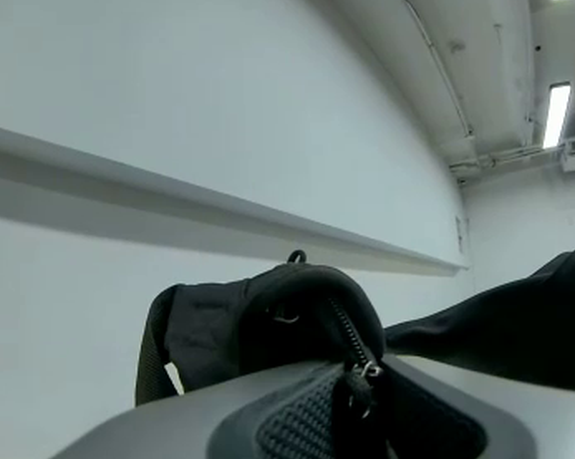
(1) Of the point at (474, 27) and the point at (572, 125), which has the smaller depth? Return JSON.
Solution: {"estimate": "point at (474, 27)"}
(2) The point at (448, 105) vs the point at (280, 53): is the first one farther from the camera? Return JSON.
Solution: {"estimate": true}
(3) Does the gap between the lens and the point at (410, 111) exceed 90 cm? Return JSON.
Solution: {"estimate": true}
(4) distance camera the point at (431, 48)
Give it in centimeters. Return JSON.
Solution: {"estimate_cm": 144}
